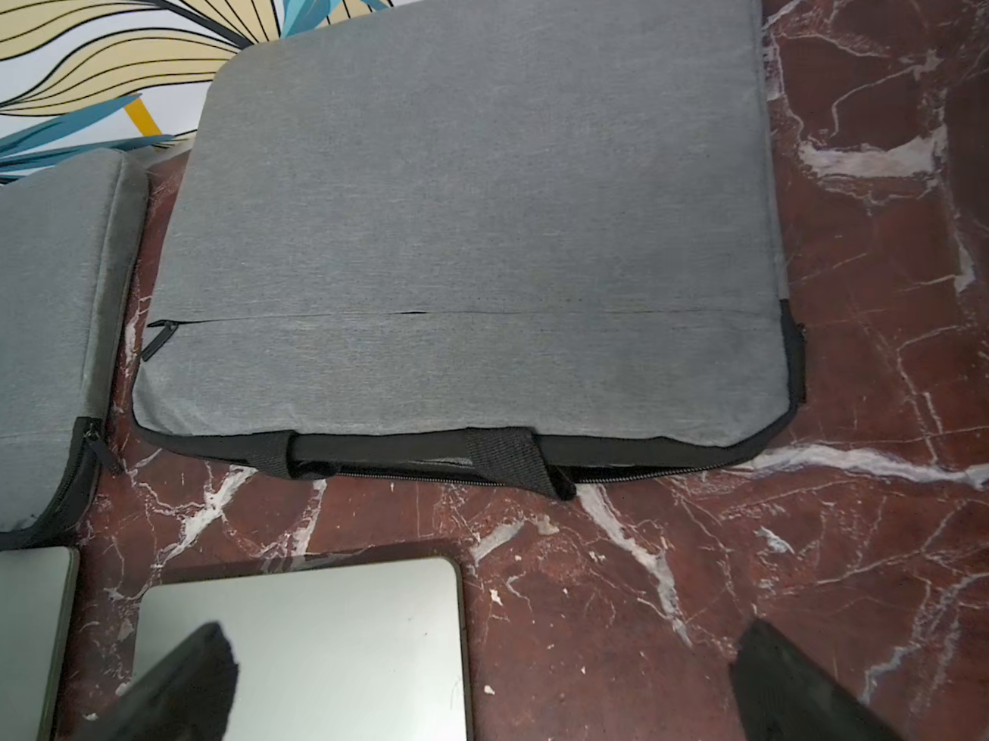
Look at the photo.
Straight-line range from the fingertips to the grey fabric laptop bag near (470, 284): 0.211 meters.
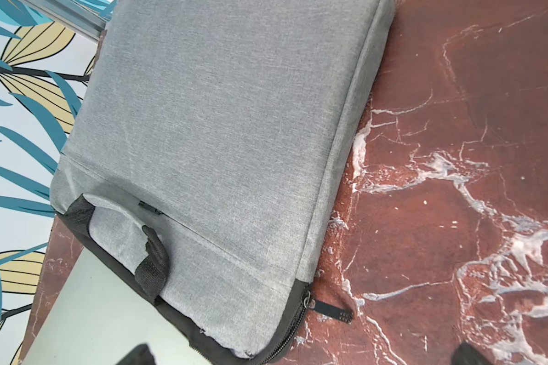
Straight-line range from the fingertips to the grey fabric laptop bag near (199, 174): 0.223 meters.
